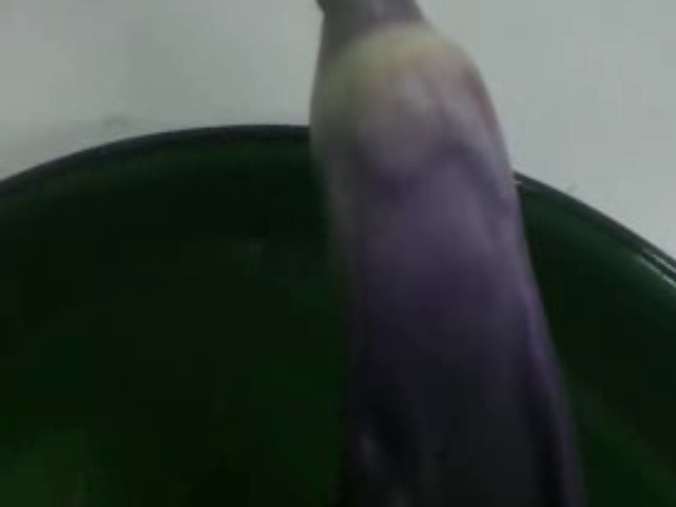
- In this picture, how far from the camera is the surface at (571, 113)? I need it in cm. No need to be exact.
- 30 cm
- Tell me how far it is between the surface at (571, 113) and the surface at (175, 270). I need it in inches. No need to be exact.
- 3 in
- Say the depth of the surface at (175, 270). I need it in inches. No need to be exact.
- 11 in
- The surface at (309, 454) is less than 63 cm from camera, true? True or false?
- true
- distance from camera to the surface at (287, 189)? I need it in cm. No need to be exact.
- 28 cm
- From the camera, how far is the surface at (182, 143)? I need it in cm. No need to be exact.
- 27 cm
